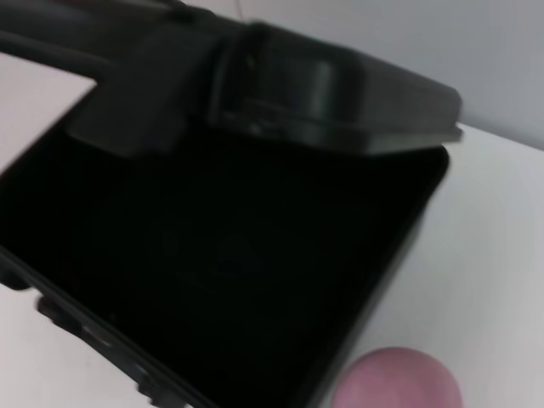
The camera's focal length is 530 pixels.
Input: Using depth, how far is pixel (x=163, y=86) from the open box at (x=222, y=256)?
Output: 28.4 cm.
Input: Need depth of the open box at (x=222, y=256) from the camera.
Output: 40.9 cm.
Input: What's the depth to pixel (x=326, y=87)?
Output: 14.6 cm.
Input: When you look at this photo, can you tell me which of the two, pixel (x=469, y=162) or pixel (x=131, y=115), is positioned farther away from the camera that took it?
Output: Pixel (x=469, y=162).
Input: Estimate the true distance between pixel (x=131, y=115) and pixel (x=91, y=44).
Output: 5.1 cm.
